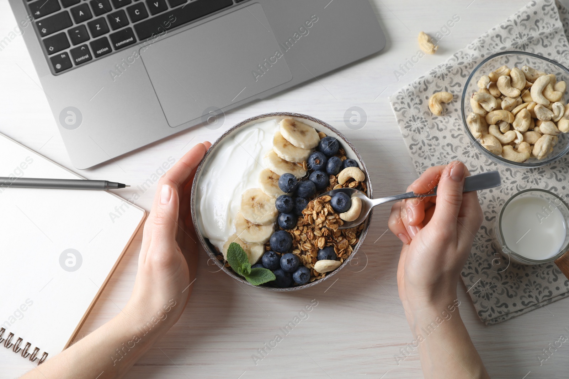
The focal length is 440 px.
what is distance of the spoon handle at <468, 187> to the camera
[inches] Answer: The depth is 14.7 in.
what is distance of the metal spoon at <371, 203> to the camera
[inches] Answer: The depth is 15.1 in.
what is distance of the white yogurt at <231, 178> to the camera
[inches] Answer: The depth is 15.6 in.
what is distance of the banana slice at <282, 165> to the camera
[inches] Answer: The depth is 15.4 in.
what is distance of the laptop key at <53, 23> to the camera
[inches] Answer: The depth is 17.0 in.
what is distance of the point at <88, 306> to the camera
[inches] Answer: The depth is 16.5 in.
